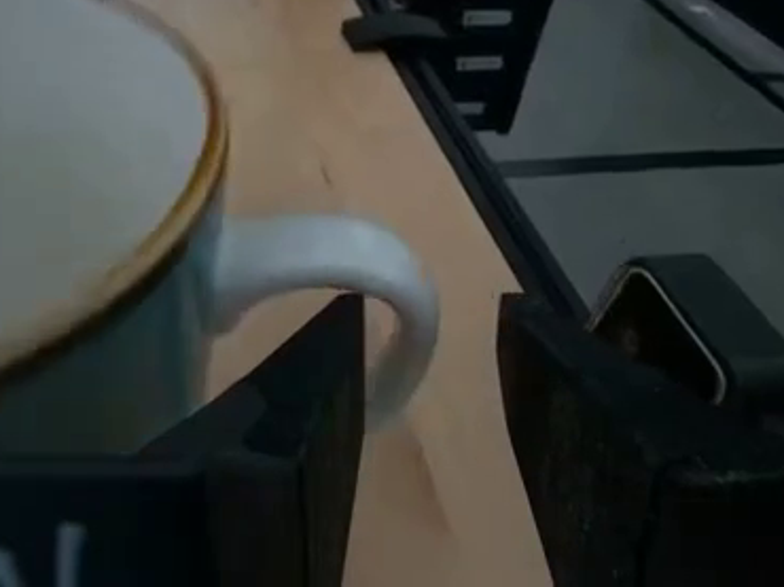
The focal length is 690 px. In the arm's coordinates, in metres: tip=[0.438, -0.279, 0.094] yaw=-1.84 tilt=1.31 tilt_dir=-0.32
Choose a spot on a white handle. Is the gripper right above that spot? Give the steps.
White handle: pixel (282, 255)
Spot straight below the gripper: below the image
Error right in the image ≈ -0.027 m
Error up in the image ≈ 0.007 m
Image right, in the arm's axes = (cos(yaw), sin(yaw)) = (cos(-1.84), sin(-1.84)) = (-0.266, -0.964)
Image up, in the arm's axes = (-sin(yaw), cos(yaw)) = (0.964, -0.266)
Move = error right × image right + error up × image up = -0.027 × (-0.266, -0.964) + 0.007 × (0.964, -0.266) = (0.014, 0.024) m
Target = tip + move = (0.438, -0.279) + (0.014, 0.024) = (0.452, -0.255) m
Length of the move = √(0.014² + 0.024²) = 0.028 m
Lined up (within 0.02 m)? 0.028 ≥ 0.02, so no
